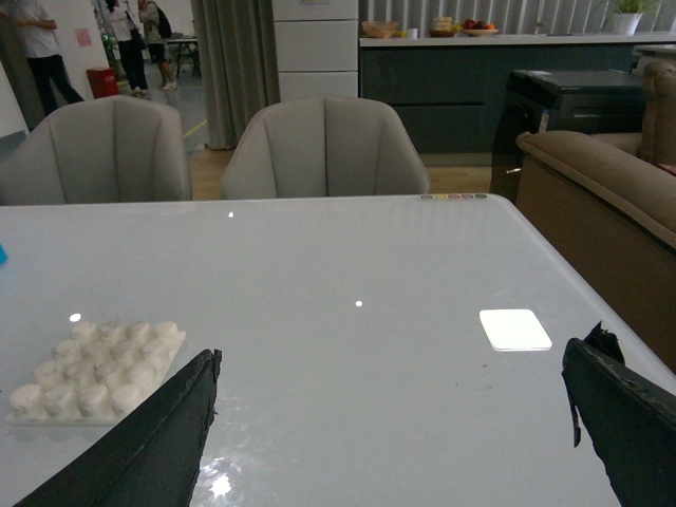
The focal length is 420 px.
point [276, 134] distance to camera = 100.2 centimeters
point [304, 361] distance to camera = 46.8 centimeters
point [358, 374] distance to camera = 45.0 centimeters
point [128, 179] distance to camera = 106.2 centimeters
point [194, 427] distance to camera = 8.7 centimeters
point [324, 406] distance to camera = 41.4 centimeters
